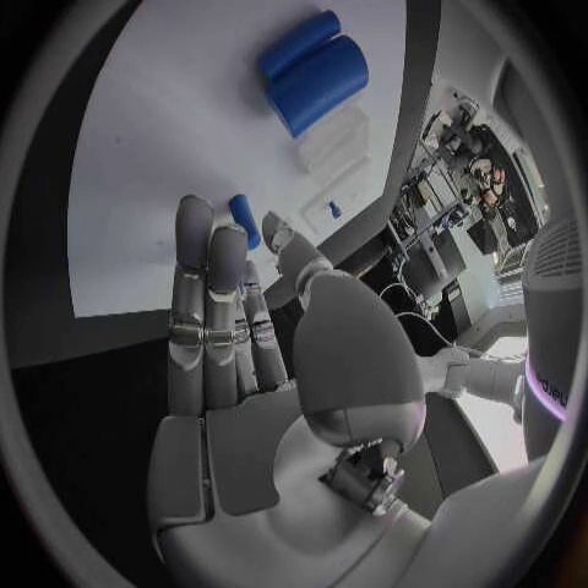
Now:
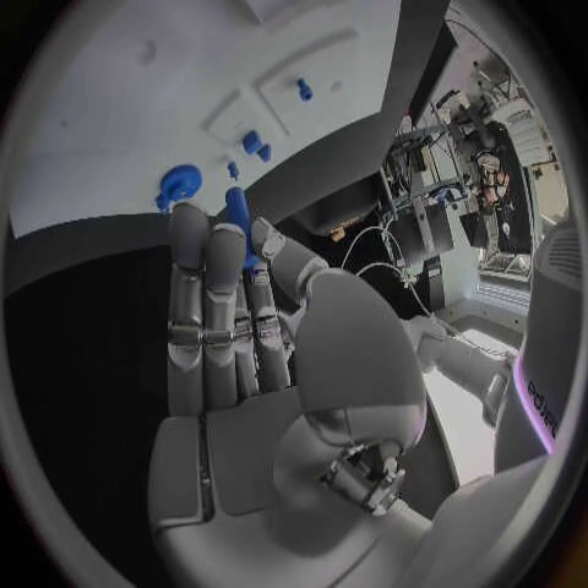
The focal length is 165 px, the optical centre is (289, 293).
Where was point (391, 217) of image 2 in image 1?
[403, 259]
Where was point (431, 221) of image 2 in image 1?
[440, 250]
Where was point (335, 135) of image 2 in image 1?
[351, 219]
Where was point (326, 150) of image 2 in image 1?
[344, 231]
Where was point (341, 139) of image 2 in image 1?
[355, 220]
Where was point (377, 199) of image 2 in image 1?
[387, 245]
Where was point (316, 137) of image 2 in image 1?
[337, 226]
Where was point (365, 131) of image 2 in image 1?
[373, 207]
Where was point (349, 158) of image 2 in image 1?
[362, 229]
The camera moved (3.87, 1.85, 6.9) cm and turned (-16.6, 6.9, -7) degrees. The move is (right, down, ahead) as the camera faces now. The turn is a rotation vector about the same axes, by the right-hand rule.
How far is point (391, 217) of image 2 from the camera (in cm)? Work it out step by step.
Match in image 1: (403, 259)
Lens distortion: too large to triangulate
Depth by eye ≈ 101.4 cm
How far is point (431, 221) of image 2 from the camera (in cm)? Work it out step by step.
Match in image 1: (440, 250)
Lens distortion: too large to triangulate
Depth by eye ≈ 94.6 cm
